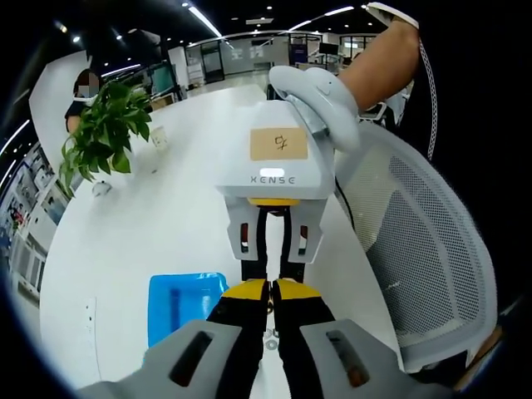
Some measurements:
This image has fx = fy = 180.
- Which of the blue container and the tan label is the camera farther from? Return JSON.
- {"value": "blue container"}
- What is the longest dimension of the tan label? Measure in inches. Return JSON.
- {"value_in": 1.0}
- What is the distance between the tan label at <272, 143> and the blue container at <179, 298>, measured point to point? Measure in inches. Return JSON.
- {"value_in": 10.9}
